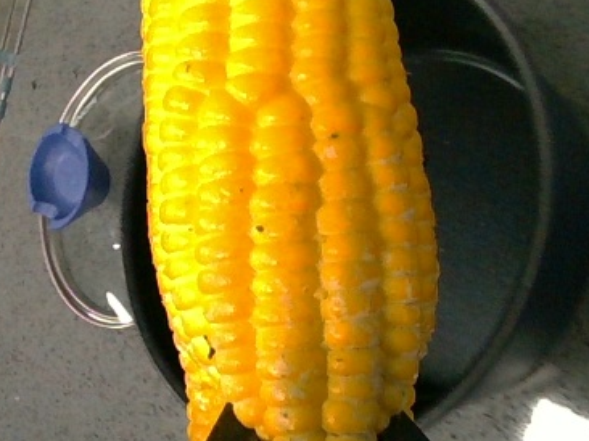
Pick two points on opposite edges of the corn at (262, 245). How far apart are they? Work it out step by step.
True size ≈ 3.9 cm
Endpoints: (154, 252), (433, 234)
Size in pixels = √((433 - 154)² + (252 - 234)²) = 280 px
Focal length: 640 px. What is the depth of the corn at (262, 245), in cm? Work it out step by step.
Depth = focal length × true size / size in pixels = 640 × 3.9 / 280 = 8.9 cm
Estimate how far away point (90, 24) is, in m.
0.443
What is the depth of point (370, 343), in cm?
8.1
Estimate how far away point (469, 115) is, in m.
0.254
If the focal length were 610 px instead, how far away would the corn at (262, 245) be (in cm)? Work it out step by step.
Depth = focal length × true size / size in pixels = 610 × 3.9 / 280 = 8.5 cm
